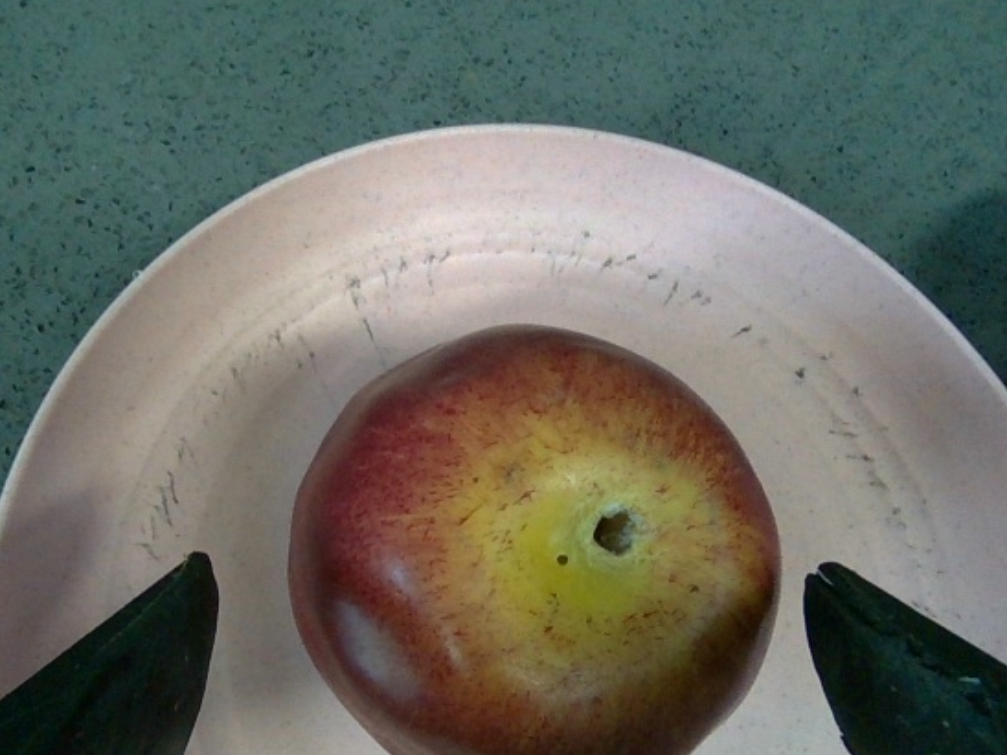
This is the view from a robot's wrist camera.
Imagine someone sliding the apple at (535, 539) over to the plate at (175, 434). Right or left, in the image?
left
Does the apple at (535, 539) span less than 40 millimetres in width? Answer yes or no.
no
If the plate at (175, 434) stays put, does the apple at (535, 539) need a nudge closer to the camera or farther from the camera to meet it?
farther
